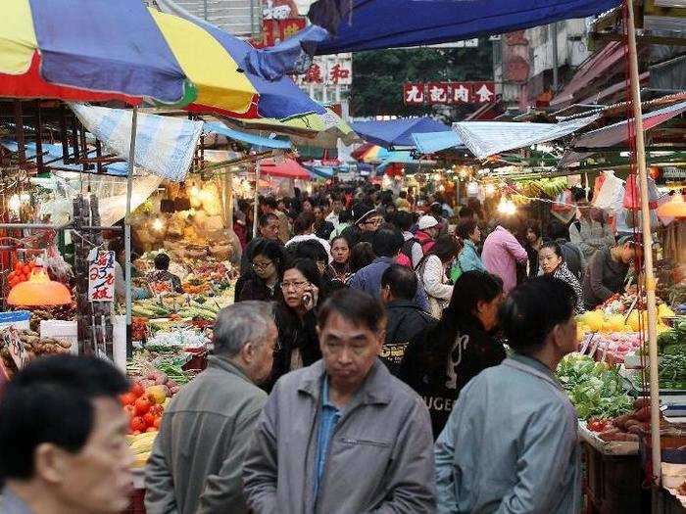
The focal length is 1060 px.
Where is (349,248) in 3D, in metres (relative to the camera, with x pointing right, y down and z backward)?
(0.07, -0.09, -11.17)

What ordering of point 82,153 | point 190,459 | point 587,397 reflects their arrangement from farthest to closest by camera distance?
point 82,153
point 587,397
point 190,459

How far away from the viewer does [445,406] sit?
16.5 feet

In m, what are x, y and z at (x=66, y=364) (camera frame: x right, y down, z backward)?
(-0.55, 0.21, -2.10)

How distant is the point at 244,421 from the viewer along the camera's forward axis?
13.0 feet

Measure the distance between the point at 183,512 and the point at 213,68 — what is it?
3.44 meters

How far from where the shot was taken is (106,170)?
12.6 meters

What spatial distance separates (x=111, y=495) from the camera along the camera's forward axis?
2033 mm

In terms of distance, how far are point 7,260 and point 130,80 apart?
6.05 metres

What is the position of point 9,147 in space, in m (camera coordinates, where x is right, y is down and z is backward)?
(-4.36, -1.43, -13.89)

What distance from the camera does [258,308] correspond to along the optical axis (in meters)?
4.18

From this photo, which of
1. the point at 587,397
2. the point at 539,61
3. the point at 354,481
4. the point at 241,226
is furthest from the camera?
the point at 539,61

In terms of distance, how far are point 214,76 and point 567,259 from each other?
268 inches

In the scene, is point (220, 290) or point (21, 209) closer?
point (21, 209)

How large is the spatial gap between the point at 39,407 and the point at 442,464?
7.04ft

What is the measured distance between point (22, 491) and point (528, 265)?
38.4 ft

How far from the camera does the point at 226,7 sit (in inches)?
933

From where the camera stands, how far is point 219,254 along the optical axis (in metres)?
18.0

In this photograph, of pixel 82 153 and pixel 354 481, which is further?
pixel 82 153

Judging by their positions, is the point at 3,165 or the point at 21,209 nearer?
the point at 3,165

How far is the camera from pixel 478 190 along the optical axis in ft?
91.6

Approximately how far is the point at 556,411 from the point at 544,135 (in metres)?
6.24

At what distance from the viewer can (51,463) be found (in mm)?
1963
